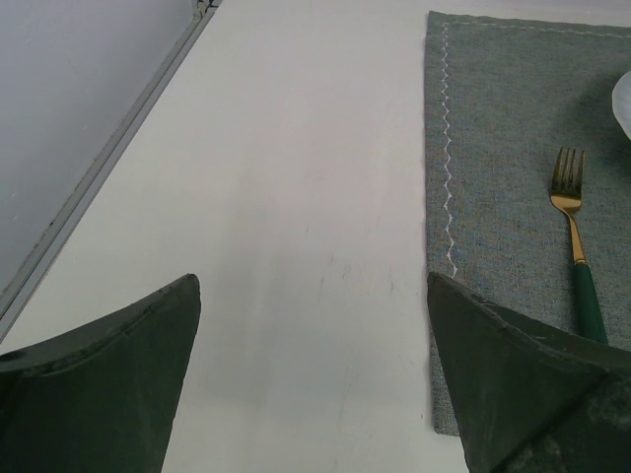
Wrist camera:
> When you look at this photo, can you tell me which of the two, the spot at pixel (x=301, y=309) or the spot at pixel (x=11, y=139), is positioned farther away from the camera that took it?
Probably the spot at pixel (x=11, y=139).
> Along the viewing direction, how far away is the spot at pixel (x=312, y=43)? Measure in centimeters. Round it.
Maybe 46 cm.
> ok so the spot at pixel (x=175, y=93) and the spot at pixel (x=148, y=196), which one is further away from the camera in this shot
The spot at pixel (x=175, y=93) is farther.
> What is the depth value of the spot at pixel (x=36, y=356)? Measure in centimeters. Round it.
Maybe 7 cm.
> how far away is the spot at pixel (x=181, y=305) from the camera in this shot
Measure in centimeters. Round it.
It's roughly 13 cm from the lens.
